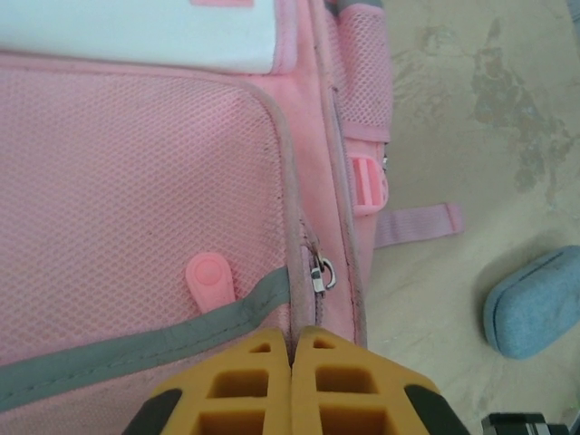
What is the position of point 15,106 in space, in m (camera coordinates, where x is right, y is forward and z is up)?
(-0.095, 0.123, 0.039)

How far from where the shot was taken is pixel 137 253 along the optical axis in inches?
4.78

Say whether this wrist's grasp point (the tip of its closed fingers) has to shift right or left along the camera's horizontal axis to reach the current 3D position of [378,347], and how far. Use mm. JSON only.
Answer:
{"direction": "right", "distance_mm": 64}

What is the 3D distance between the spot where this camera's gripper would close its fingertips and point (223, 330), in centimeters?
3.2

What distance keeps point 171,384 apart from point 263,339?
2.4 cm

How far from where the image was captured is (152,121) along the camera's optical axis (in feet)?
0.44

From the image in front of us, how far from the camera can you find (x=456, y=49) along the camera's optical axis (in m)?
0.33

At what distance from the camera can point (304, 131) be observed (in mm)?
145

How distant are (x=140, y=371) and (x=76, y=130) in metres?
0.09

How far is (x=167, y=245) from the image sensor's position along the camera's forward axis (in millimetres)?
125

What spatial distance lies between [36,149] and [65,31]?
45 mm

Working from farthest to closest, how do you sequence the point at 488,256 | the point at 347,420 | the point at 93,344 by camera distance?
the point at 488,256 → the point at 93,344 → the point at 347,420

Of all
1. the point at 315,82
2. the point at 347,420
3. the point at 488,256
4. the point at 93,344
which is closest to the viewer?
the point at 347,420

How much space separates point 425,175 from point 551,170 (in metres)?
0.20

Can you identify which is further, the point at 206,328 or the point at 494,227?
the point at 494,227

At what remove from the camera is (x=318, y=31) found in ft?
0.53

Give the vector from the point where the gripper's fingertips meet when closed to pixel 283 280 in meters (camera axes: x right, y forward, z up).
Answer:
(-0.003, 0.014, 0.016)

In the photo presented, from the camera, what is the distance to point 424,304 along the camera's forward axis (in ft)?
0.92

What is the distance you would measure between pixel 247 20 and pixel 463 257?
0.26 metres

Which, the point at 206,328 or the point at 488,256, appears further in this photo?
the point at 488,256

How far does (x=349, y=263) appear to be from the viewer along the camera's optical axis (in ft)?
0.42

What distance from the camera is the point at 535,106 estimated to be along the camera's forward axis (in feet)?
1.24

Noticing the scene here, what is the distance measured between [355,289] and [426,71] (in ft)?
0.83

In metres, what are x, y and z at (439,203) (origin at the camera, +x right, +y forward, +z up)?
(0.129, 0.298, 0.012)

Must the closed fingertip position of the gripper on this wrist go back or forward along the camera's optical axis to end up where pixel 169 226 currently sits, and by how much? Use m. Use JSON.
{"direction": "forward", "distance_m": 0.034}

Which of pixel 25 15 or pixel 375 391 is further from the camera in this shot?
pixel 25 15

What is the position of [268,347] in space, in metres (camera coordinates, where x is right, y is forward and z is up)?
(-0.004, 0.081, -0.030)
